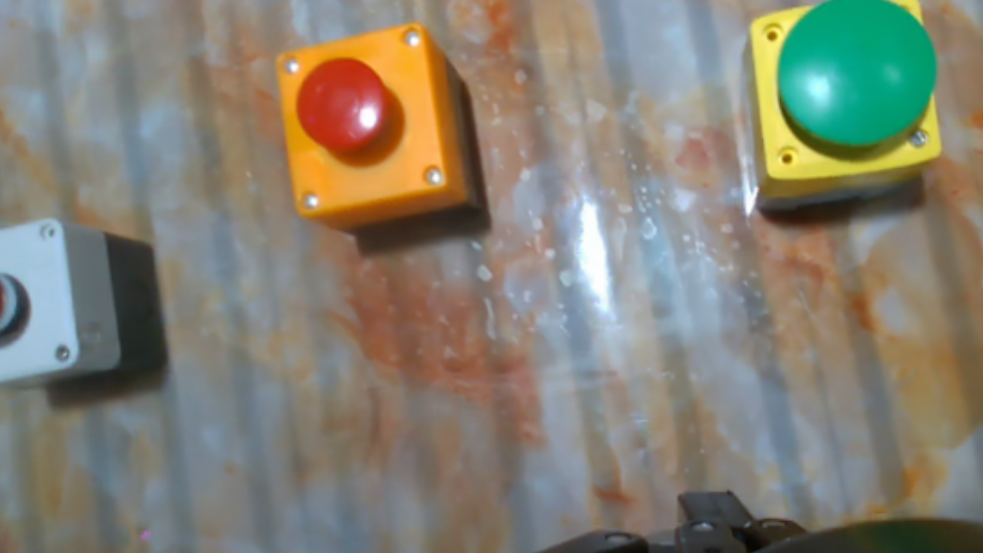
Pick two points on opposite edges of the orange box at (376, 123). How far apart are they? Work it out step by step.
Physical span ≈ 8.3 cm
Endpoints: (362, 36), (393, 217)
Span in the image = √((393 - 362)² + (217 - 36)²) = 184 px
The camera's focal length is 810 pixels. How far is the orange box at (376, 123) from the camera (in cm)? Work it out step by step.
Depth = focal length × physical span / span in the image = 810 × 8.3 / 184 = 36.5 cm
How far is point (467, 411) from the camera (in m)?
0.422
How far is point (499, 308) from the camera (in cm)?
42.3
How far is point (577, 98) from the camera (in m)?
0.424
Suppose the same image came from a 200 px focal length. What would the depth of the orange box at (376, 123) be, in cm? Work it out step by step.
Depth = focal length × physical span / span in the image = 200 × 8.3 / 184 = 9.0 cm
